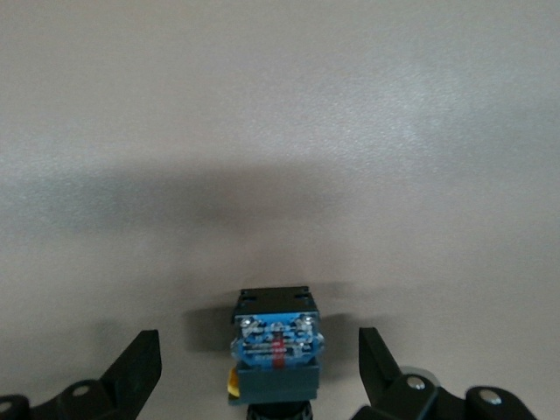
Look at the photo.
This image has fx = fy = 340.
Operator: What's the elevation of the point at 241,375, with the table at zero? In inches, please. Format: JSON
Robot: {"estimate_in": 1.2}
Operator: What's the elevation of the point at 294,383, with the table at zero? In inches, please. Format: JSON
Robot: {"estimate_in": 1.1}
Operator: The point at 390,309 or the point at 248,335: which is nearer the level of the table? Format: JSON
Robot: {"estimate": "point at 390,309"}
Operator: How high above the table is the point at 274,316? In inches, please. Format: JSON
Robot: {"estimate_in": 1.0}
